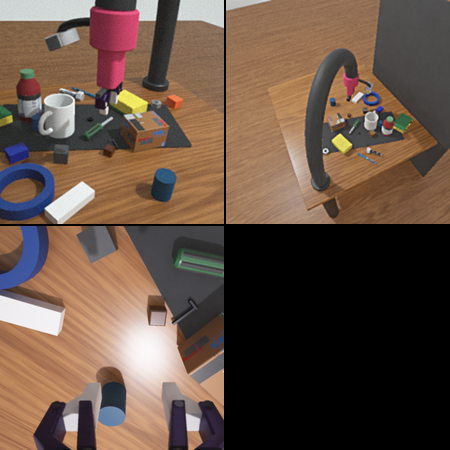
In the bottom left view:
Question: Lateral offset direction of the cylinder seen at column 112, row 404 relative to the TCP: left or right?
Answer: Left

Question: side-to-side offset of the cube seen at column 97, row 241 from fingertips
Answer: 0.031 m to the left

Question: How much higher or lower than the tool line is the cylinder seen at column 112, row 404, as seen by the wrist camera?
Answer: 0.107 m down

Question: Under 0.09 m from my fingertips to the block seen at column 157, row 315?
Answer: Nope

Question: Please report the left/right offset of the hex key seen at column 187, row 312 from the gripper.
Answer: 0.067 m to the right

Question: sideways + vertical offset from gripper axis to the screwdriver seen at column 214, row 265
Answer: 0.082 m to the right / 0.064 m up

